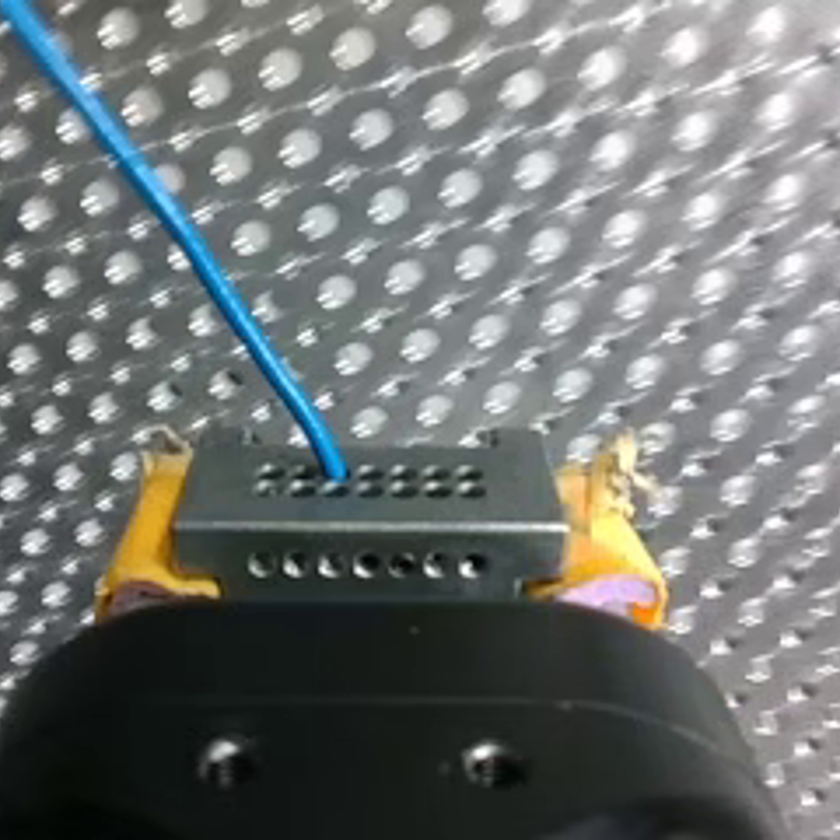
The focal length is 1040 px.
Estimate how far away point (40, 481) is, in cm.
33.7
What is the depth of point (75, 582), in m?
0.35
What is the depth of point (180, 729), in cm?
7.7
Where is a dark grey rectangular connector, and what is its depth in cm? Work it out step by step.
Pixel: (442, 526)
Edges: (180, 514), (561, 514)
Apparent size = 561 - 180 = 381 px
True size ≈ 4.3 cm
Depth = focal length · true size / apparent size = 1040 · 4.3 / 381 = 11.7 cm
